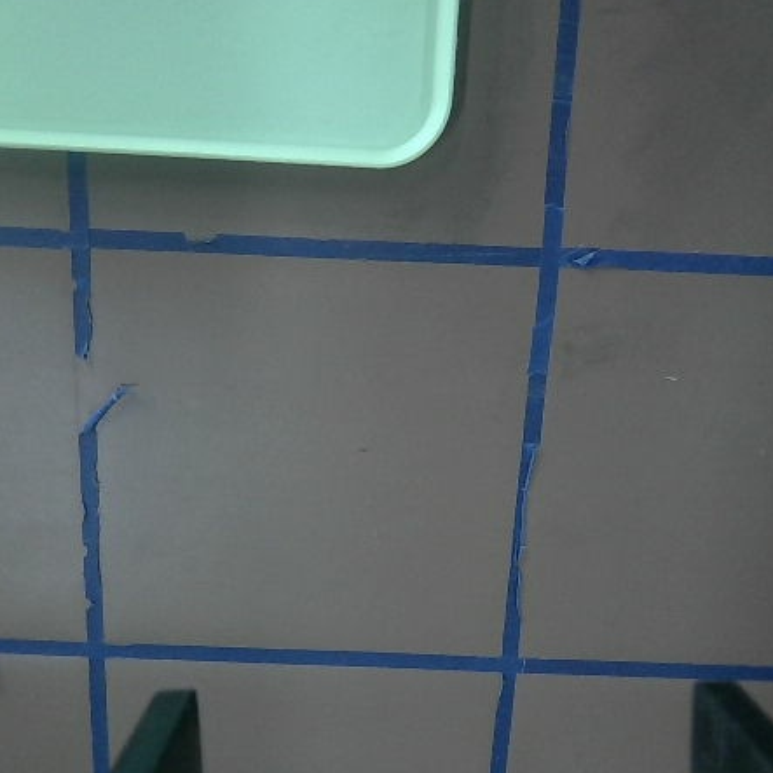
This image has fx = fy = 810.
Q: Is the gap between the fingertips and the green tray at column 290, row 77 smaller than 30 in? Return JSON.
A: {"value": true}
